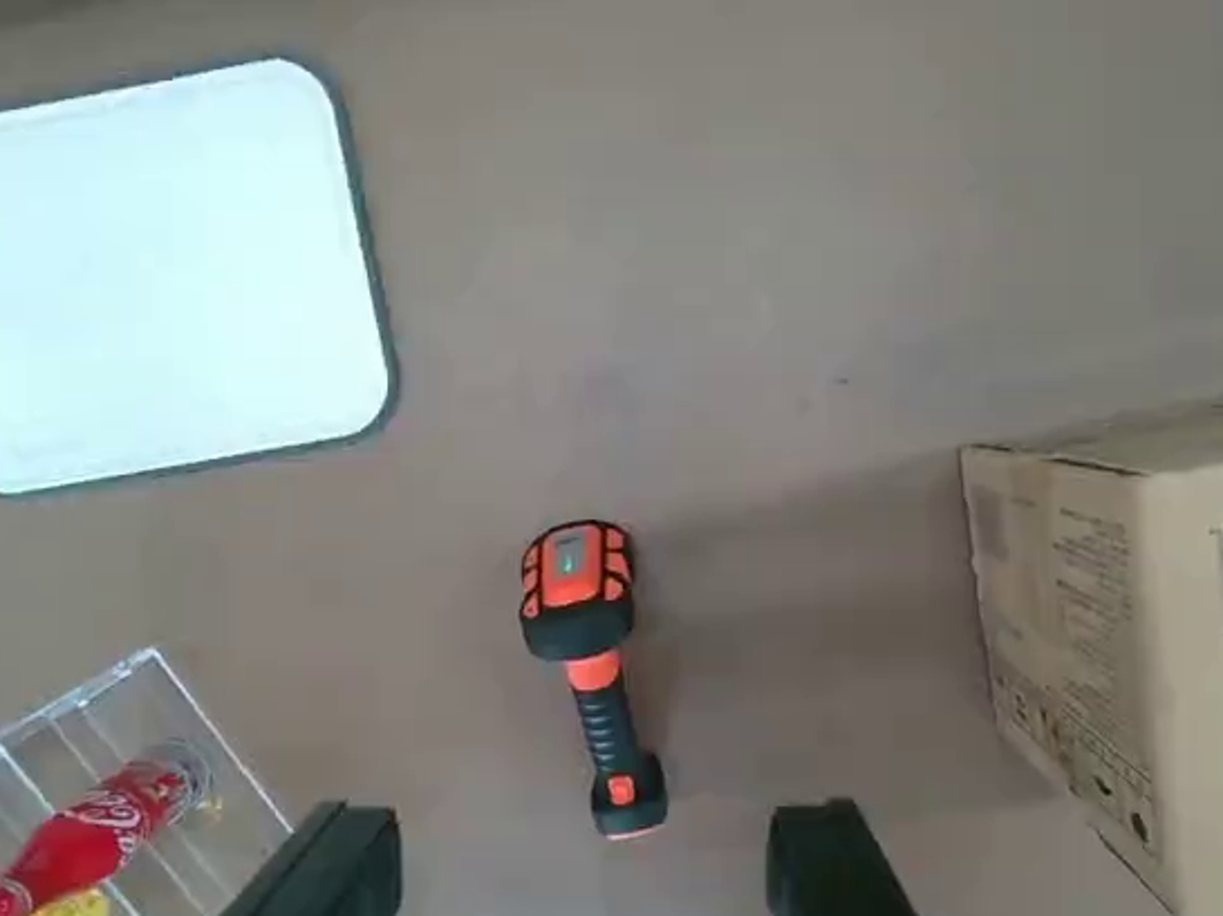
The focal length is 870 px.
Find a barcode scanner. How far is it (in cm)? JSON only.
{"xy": [576, 614], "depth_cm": 49.9}
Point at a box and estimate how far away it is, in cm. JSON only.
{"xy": [1163, 558], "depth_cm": 34.4}
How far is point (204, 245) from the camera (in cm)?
56.3
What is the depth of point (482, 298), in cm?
56.4
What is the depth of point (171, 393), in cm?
58.1
